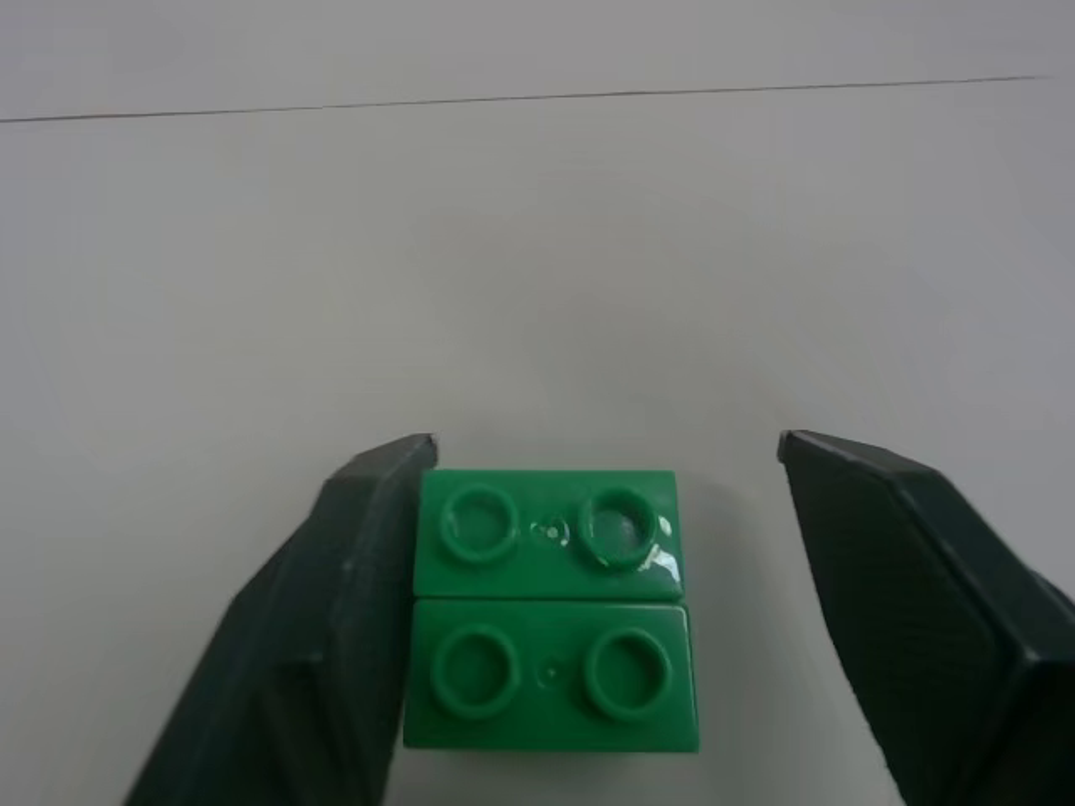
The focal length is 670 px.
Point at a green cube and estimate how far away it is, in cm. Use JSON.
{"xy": [509, 675], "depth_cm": 7.7}
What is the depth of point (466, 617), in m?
0.082
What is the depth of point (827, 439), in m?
0.095
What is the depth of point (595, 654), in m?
0.079
